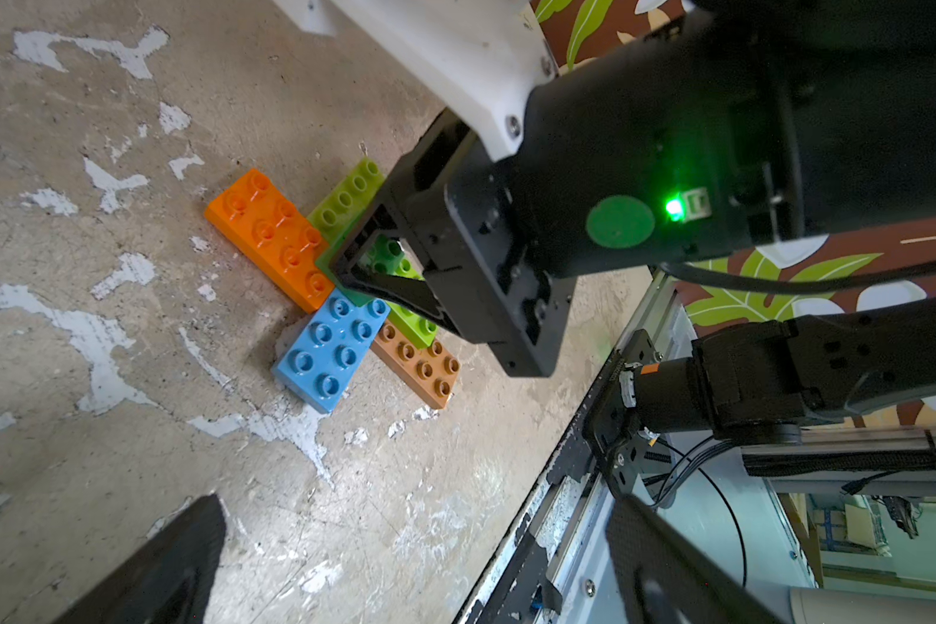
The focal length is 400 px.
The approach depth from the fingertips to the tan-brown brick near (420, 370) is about 0.124 m.
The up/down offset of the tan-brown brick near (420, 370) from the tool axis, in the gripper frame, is 0.052 m down.
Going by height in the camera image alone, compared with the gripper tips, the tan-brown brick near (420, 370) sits higher.
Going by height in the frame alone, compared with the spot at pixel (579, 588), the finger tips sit higher.
